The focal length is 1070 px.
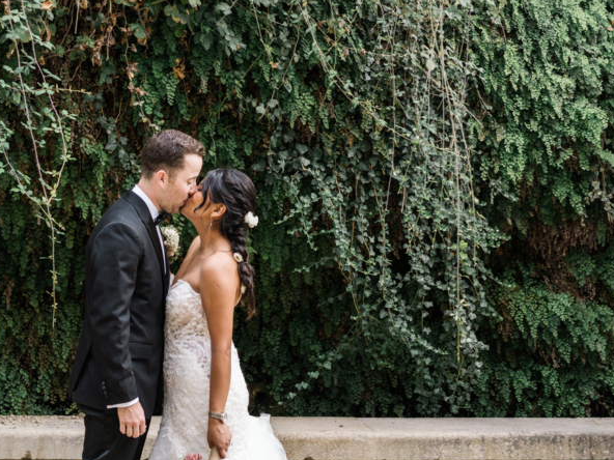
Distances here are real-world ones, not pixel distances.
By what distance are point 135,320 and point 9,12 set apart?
1.73m

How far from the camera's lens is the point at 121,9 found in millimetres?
5392

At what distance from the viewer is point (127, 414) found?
3851 millimetres

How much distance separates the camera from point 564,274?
6339mm

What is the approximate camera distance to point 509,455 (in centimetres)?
563

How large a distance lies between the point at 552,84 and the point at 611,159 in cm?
54

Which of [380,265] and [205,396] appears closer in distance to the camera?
[205,396]

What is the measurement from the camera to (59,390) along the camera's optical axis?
597 cm

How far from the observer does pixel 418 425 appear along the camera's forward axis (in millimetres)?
5744

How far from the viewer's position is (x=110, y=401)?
12.6 ft

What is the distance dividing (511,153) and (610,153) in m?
0.61

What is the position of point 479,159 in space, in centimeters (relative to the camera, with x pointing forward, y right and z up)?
(589, 93, 39)

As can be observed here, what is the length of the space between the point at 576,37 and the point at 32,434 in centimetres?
361

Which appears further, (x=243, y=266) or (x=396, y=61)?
(x=396, y=61)

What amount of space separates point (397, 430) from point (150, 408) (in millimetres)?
1902

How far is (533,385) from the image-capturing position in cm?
633

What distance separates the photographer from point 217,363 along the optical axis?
3.93 m

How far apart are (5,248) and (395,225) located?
2139mm

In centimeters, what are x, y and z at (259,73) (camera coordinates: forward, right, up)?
(552, -25, 82)

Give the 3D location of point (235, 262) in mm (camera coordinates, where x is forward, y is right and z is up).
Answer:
(3958, -265, -118)

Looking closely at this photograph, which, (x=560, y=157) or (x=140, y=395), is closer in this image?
(x=140, y=395)
